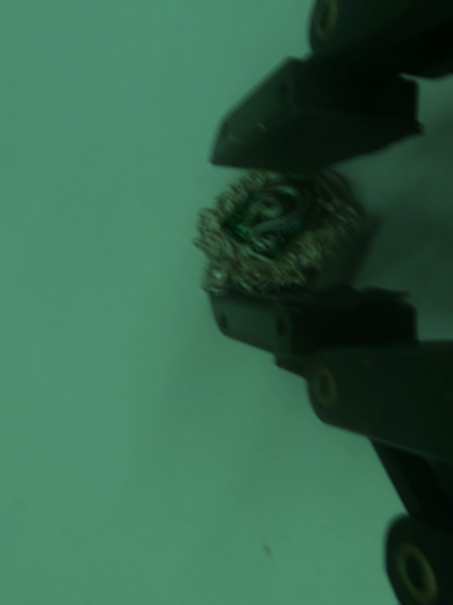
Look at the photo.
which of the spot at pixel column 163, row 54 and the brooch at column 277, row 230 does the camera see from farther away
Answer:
spot at pixel column 163, row 54
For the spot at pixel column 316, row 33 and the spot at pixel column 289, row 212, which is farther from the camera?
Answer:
spot at pixel column 289, row 212
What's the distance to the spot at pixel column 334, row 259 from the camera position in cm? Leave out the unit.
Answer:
10.2
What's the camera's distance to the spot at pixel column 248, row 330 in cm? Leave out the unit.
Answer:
8.4
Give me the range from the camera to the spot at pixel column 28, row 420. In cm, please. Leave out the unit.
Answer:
16.4
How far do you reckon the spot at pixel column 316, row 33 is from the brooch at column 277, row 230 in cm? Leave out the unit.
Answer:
3.6
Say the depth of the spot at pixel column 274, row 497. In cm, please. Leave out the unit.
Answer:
11.7
